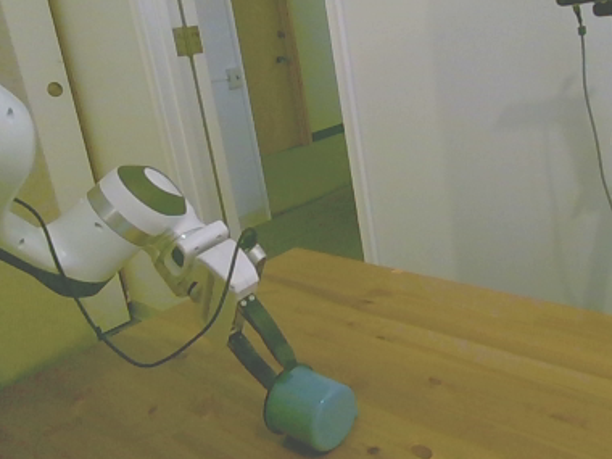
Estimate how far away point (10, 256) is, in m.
0.667
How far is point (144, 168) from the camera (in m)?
0.775
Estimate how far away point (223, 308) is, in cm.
78.6
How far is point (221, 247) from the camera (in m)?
0.763
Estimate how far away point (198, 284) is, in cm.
80.3
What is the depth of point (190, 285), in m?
0.809
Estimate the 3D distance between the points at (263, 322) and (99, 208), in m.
0.233
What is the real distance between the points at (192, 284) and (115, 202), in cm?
14.5
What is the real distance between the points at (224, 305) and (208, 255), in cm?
7.1
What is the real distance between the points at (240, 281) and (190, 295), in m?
0.112
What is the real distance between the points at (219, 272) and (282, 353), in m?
0.121
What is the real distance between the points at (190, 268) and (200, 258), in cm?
3.7
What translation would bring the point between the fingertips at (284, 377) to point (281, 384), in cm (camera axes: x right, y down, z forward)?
-1.0, 1.9, 3.4
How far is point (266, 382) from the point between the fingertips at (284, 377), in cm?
4.3
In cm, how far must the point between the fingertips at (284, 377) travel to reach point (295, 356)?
4.9
